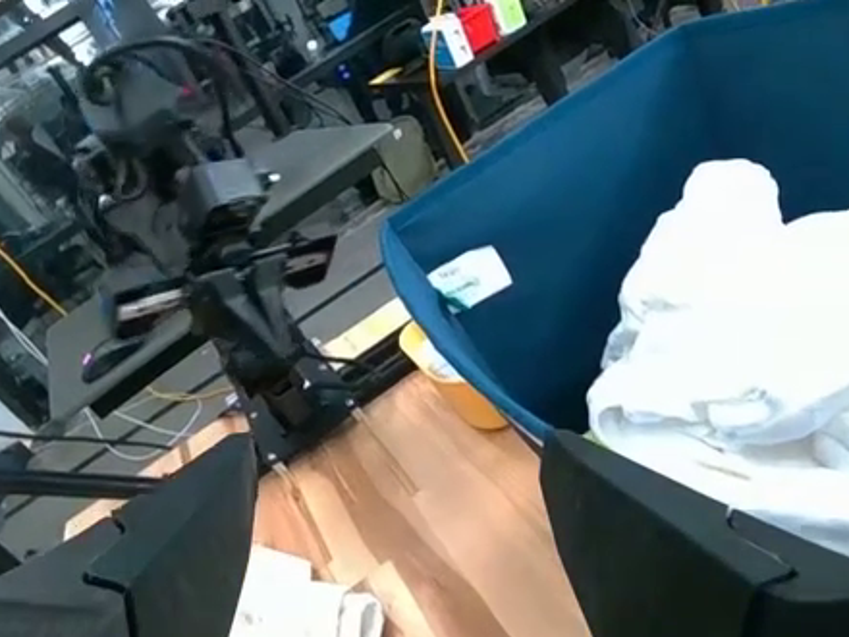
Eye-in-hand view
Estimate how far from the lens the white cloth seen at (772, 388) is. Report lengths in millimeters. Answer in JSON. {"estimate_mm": 270}
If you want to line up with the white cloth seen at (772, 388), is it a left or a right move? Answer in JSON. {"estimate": "right"}
